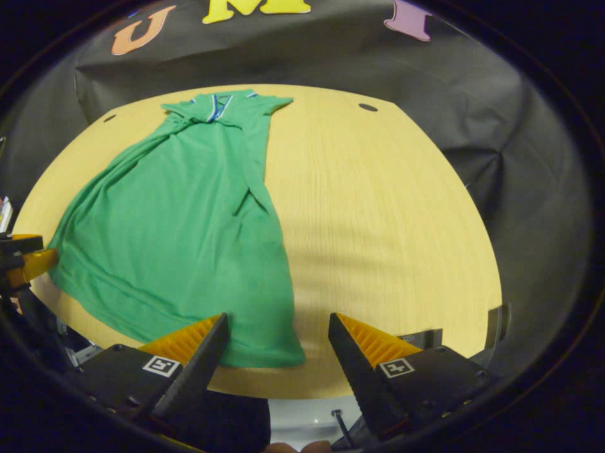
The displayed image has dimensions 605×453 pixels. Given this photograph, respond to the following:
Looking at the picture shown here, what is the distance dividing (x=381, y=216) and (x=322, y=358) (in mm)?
181

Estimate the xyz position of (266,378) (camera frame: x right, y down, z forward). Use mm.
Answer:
(-24, 141, 120)

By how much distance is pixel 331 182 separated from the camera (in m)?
0.25

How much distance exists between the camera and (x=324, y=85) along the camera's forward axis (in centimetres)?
51.3

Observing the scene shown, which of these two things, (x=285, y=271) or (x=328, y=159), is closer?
(x=285, y=271)

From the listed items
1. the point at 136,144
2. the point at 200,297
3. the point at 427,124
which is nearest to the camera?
the point at 200,297

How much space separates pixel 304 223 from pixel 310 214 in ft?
0.05

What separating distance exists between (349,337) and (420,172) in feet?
1.02

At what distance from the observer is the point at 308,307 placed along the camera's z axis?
0.533 ft

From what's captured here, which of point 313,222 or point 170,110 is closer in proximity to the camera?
point 313,222

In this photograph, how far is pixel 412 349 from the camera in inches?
3.24

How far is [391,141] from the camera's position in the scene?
0.34 metres

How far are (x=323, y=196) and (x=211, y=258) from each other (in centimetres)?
14.4

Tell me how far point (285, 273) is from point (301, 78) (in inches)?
26.34

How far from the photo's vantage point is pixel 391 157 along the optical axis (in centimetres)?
30.5

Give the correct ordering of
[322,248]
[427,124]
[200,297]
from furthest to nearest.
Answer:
[427,124], [322,248], [200,297]

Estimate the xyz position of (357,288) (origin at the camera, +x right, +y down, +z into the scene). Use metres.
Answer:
(0.052, 0.065, 0.177)

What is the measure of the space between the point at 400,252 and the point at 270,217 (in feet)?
0.48

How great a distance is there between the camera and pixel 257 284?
0.532 ft

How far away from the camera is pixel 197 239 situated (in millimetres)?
177

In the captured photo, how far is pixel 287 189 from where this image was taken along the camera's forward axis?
0.758 ft

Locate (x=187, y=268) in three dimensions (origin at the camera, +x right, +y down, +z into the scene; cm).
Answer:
(-10.3, 4.3, 15.9)

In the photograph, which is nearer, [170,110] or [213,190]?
[213,190]
